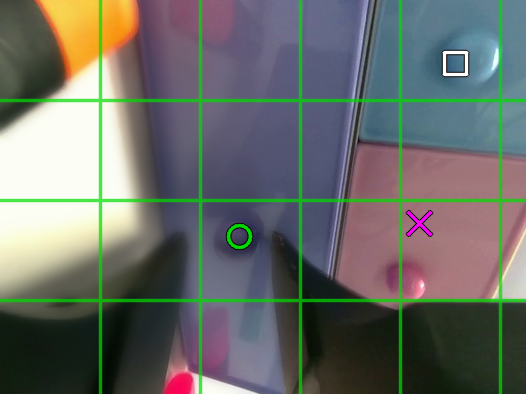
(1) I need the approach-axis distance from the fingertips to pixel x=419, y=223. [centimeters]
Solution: 1.8 centimetres
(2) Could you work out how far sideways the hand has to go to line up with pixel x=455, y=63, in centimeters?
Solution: 8.9 centimetres to the right
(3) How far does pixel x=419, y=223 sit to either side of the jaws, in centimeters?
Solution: 9.4 centimetres to the right
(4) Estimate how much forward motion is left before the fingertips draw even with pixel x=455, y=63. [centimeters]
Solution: 4.5 centimetres
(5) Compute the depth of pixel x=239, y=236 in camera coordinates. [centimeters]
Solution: 14.3 centimetres
